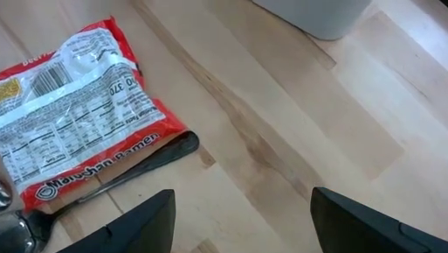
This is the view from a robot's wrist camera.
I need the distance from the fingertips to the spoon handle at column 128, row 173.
16 cm.
